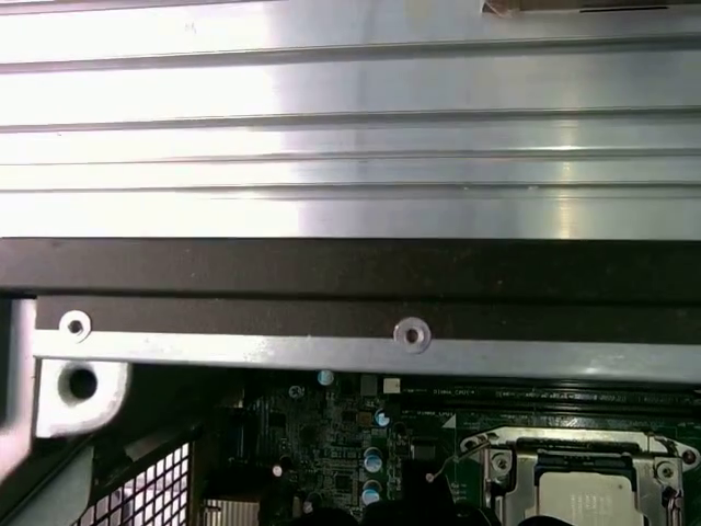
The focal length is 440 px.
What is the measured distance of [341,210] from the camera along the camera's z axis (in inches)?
8.41

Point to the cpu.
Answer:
[575,500]
